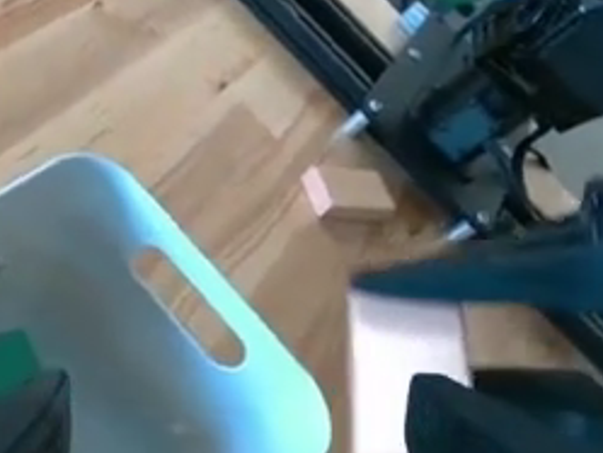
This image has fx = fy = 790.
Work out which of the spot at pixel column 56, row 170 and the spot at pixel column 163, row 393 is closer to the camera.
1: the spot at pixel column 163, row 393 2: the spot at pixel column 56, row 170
2

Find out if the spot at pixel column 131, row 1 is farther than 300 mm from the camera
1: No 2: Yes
2

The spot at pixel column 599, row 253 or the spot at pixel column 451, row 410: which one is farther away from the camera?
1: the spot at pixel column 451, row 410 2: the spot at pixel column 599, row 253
2

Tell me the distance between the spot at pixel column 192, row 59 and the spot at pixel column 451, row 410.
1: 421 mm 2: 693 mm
1

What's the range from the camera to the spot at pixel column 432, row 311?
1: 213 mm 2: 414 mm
1

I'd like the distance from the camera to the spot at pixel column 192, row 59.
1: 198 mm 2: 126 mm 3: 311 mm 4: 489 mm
4

